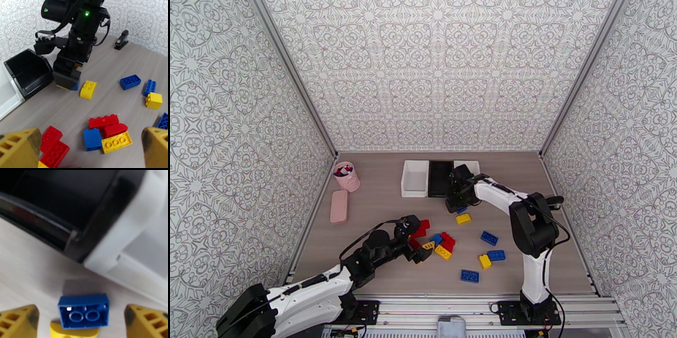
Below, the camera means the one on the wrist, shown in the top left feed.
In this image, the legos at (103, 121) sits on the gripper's right.
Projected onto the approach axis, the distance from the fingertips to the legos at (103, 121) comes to 4.2 inches.
